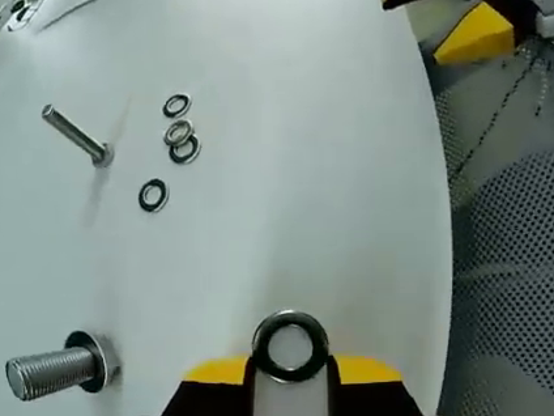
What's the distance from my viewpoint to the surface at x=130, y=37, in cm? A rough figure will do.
Around 20 centimeters.
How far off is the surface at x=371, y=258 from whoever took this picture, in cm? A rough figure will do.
Around 13 centimeters.
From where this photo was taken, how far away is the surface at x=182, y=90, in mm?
Around 169 millimeters.
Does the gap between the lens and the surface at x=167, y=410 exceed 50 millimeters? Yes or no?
Yes.
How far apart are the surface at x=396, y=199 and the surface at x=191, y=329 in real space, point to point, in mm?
Around 126 millimeters.
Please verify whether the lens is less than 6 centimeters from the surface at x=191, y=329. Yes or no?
No.
